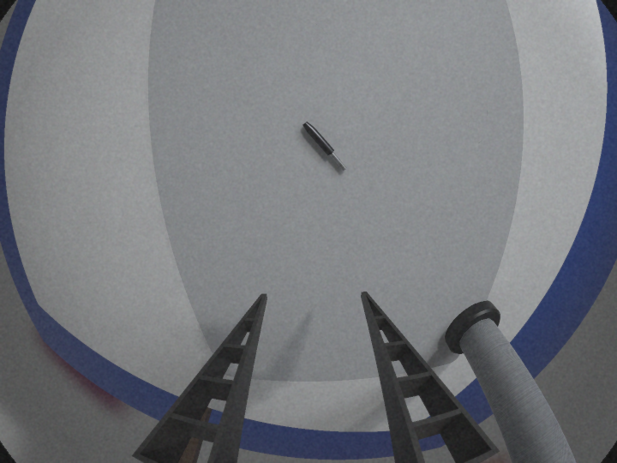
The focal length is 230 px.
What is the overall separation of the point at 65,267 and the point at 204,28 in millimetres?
438

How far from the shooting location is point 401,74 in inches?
6.04

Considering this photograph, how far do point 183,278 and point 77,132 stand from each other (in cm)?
24.1

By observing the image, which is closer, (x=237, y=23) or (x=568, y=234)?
(x=237, y=23)

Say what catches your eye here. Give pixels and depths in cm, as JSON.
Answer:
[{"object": "plug", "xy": [322, 143], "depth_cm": 17.3}]

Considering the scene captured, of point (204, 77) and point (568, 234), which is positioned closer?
point (204, 77)

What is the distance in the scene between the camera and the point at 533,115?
5.96 inches

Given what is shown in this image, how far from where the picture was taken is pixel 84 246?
0.229 m

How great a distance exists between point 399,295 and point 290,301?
0.398 feet

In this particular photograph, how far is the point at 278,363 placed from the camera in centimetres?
28.7

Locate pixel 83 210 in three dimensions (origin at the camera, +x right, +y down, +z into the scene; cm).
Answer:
(-30.4, -2.8, 20.8)

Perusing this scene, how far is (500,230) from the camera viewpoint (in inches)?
8.05

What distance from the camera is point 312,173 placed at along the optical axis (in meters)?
0.190

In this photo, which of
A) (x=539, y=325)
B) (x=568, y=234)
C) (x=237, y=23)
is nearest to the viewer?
(x=237, y=23)

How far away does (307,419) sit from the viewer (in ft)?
1.237

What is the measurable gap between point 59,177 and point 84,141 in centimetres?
9.3

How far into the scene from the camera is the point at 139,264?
0.234 meters

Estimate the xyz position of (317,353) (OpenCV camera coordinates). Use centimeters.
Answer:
(1.2, 16.1, 27.7)
